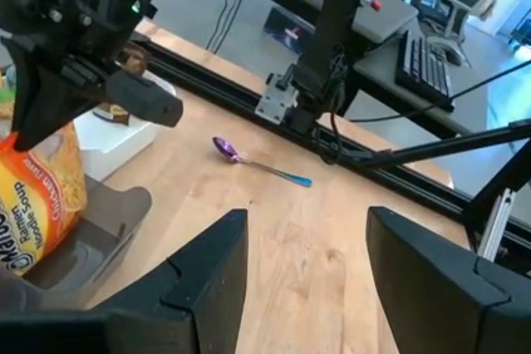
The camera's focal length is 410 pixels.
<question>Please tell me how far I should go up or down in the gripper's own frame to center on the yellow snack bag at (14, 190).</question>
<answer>Move the gripper 8.0 centimetres down.</answer>
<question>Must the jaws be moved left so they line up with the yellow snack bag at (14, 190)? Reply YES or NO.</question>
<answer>YES</answer>
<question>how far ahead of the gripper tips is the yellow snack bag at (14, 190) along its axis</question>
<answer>Close to 18.5 centimetres.</answer>
